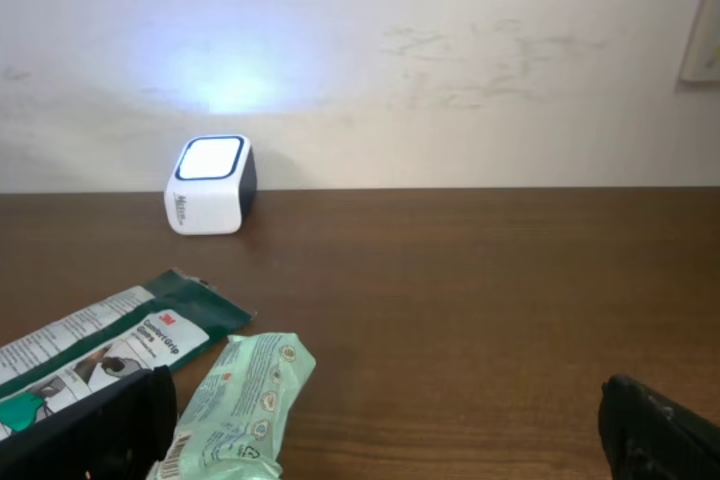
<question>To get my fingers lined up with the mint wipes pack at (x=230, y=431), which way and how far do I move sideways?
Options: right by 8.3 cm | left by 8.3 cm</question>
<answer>left by 8.3 cm</answer>
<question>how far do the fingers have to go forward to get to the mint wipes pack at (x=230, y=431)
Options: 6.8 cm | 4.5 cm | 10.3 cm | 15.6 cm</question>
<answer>10.3 cm</answer>
